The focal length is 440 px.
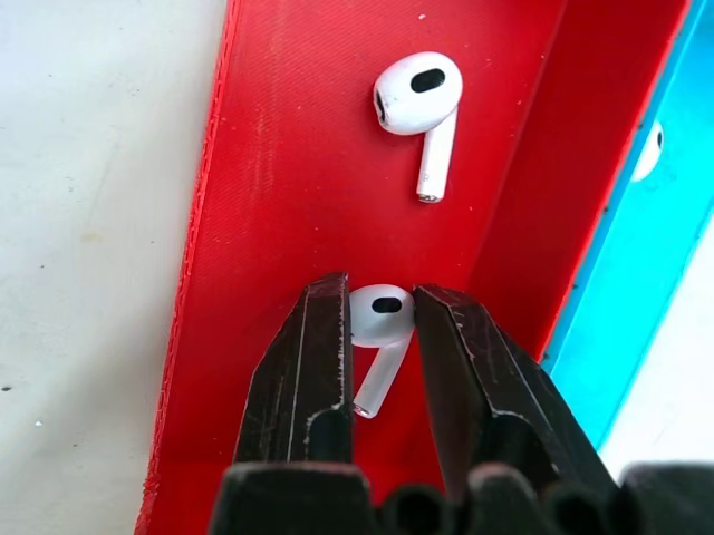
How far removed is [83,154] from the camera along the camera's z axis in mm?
86

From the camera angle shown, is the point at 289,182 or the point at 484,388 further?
the point at 289,182

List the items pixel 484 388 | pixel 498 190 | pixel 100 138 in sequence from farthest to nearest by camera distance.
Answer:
pixel 498 190 → pixel 100 138 → pixel 484 388

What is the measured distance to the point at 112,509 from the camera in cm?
11.0

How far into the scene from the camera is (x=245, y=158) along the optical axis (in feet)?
0.303

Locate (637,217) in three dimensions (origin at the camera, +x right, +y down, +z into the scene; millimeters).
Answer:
(84, -14, 128)

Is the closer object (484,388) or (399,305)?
(484,388)

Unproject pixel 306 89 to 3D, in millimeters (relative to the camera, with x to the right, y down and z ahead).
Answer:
(-9, -37, 92)

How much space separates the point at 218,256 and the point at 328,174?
3.0 cm

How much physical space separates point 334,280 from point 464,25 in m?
0.063

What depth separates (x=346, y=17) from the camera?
8.9cm

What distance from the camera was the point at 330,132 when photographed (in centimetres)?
9.6

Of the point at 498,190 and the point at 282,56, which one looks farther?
the point at 498,190

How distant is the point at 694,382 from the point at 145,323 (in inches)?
7.31

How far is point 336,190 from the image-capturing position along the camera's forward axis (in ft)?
0.328

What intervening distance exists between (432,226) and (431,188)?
0.012 metres

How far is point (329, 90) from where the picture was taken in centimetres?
9.3

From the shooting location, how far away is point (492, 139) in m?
0.107

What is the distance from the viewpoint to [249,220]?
96 millimetres

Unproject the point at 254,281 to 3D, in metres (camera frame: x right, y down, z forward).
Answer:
(-0.022, 0.003, 0.101)

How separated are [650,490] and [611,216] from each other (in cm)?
5.7

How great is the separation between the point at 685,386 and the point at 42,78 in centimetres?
21.1

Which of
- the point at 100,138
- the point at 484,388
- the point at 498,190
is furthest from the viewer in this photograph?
the point at 498,190
